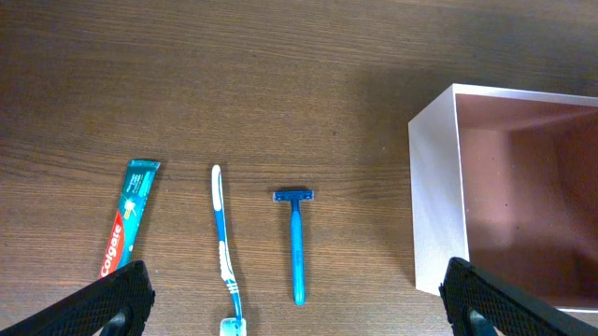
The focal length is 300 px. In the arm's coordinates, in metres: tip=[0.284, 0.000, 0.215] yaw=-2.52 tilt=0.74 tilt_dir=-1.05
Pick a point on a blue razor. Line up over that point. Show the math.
Blue razor: at (302, 195)
Spot straight below the gripper: (279, 261)
Gap right in the picture ~ 0.023 m
Gap up in the picture ~ 0.068 m
Picture right, in the arm's axes = (cos(yaw), sin(yaw)) = (cos(-2.52), sin(-2.52)) = (-0.813, -0.582)
Picture up, in the arm's axes = (-sin(yaw), cos(yaw)) = (0.582, -0.813)
Move = gap right * picture right + gap up * picture up = 0.023 * (-0.813, -0.582) + 0.068 * (0.582, -0.813) = (0.021, -0.069) m
Target = tip + move = (0.284, 0.000) + (0.021, -0.069) = (0.305, -0.069) m
Length of the move = sqrt(0.021**2 + (-0.069)**2) = 0.072 m
Lined up already (within 0.02 m)? 0.072 >= 0.02, so no
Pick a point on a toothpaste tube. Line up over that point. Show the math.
Toothpaste tube: at (142, 168)
Spot straight below the gripper: (279, 261)
Gap right in the picture ~ -0.144 m
Gap up in the picture ~ 0.092 m
Picture right, in the arm's axes = (cos(yaw), sin(yaw)) = (cos(-2.52), sin(-2.52)) = (-0.813, -0.582)
Picture up, in the arm's axes = (-sin(yaw), cos(yaw)) = (0.582, -0.813)
Move = gap right * picture right + gap up * picture up = -0.144 * (-0.813, -0.582) + 0.092 * (0.582, -0.813) = (0.171, 0.009) m
Target = tip + move = (0.284, 0.000) + (0.171, 0.009) = (0.455, 0.009) m
Length of the move = sqrt(0.171**2 + 0.009**2) = 0.171 m
Lined up already (within 0.02 m)? 0.171 >= 0.02, so no
